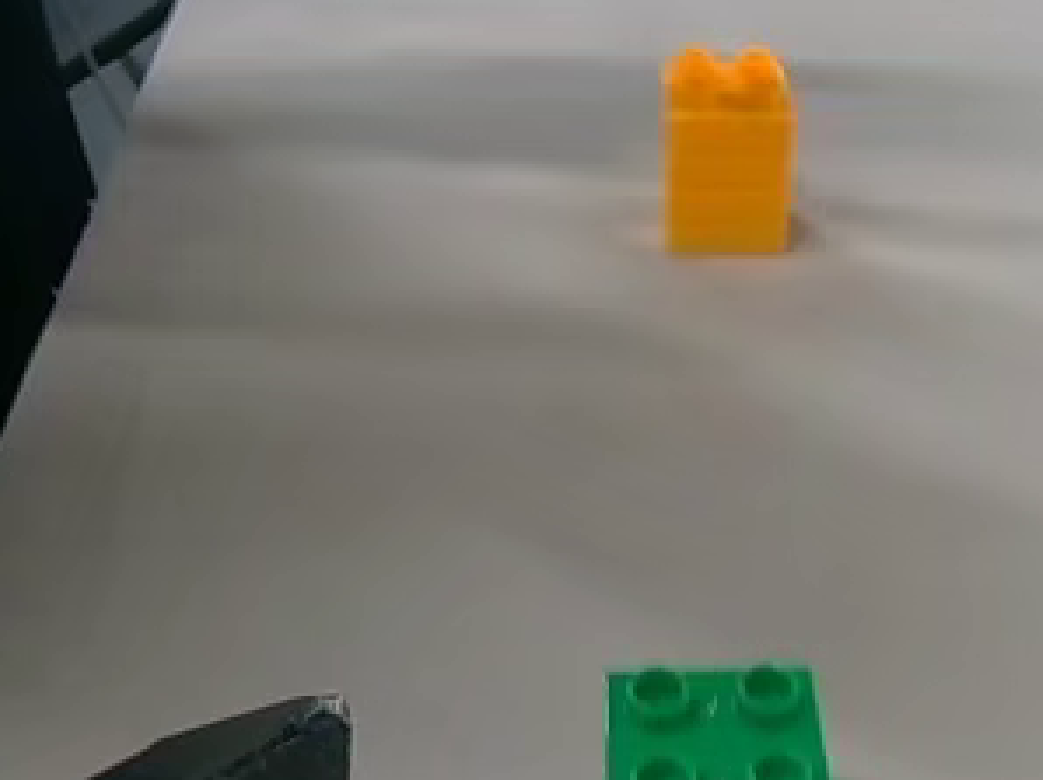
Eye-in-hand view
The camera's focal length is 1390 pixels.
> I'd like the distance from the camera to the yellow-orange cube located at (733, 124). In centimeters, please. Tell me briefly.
The yellow-orange cube located at (733, 124) lies at roughly 31.4 centimeters from the camera.
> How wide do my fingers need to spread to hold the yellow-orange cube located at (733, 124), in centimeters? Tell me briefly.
Edge to edge, the yellow-orange cube located at (733, 124) spans 2.9 centimeters.
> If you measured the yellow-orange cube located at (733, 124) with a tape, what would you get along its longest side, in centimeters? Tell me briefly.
The object referred to as the yellow-orange cube located at (733, 124) is roughly 4.4 centimeters long.
